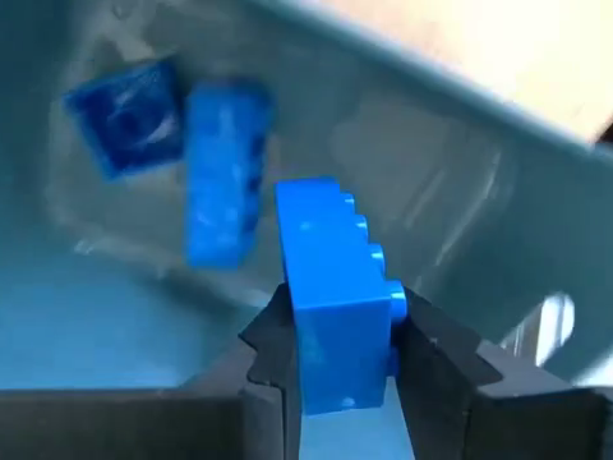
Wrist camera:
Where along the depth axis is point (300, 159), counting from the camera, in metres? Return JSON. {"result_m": 0.181}
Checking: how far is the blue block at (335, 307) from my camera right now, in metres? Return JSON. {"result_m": 0.078}
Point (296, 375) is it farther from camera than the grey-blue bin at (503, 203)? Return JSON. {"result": false}
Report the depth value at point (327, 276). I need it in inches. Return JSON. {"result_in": 3.4}
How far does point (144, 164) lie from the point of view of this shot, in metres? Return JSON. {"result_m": 0.165}
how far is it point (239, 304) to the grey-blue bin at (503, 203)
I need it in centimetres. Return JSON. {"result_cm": 13.5}
